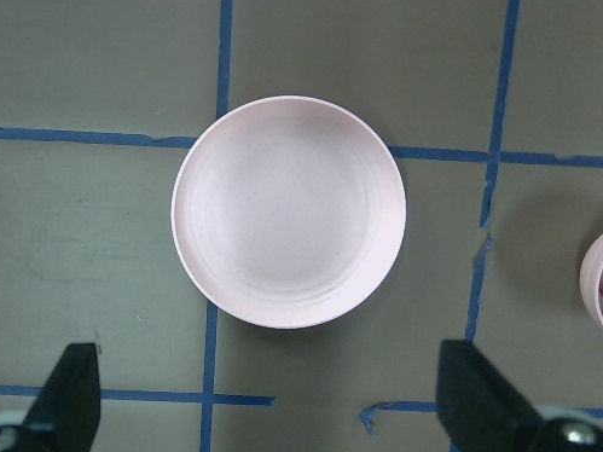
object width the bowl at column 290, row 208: 20 centimeters
